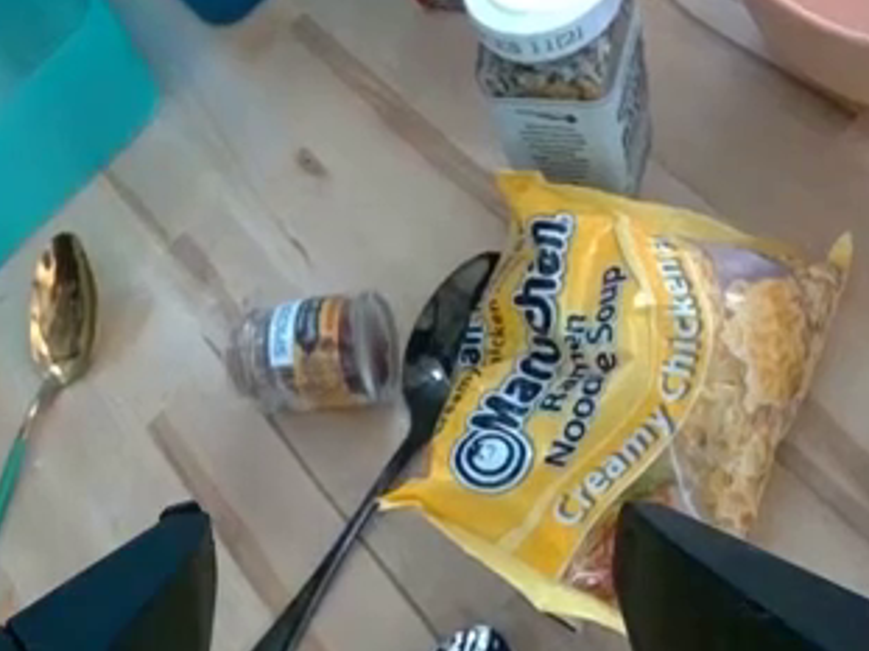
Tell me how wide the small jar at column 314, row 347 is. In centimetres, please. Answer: About 3.9 cm.
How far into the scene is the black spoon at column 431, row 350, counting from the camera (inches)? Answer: The black spoon at column 431, row 350 sits about 12.7 in away.
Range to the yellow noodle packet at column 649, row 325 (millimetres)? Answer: 260 mm or so.
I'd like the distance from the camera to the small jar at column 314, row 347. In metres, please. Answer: I'd estimate 0.321 m.
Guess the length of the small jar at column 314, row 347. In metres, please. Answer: About 0.062 m.
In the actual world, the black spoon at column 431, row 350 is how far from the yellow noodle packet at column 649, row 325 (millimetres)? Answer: About 84 mm.
